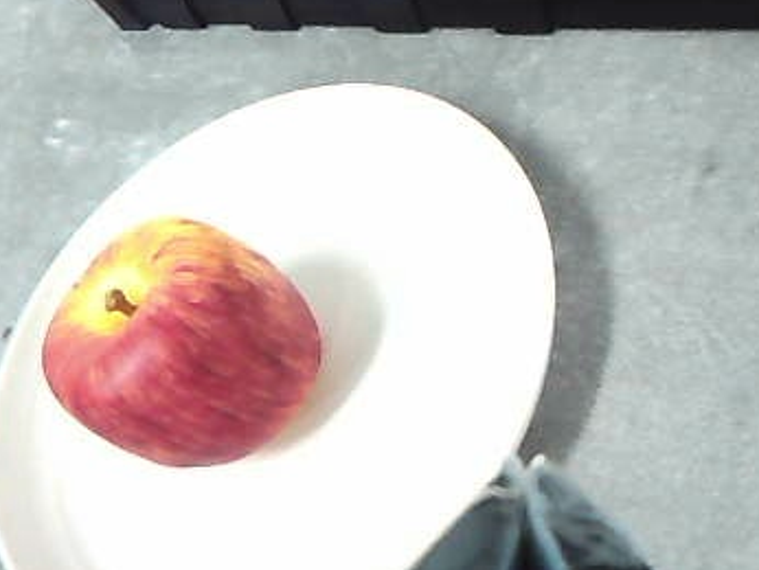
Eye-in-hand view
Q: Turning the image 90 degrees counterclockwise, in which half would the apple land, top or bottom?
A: bottom
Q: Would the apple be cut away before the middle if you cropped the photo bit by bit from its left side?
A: yes
